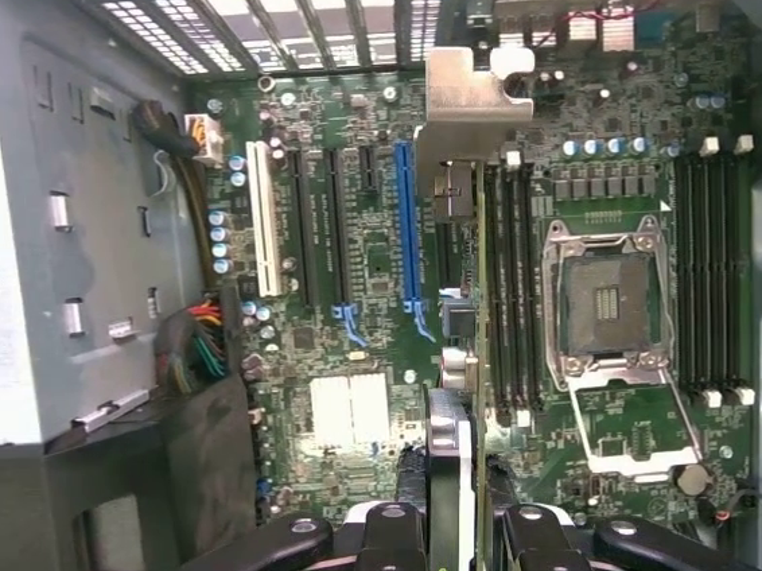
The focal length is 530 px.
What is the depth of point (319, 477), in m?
0.323
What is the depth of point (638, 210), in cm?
31.4
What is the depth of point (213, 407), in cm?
24.9
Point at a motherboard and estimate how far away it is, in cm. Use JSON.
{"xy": [345, 263], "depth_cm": 30.4}
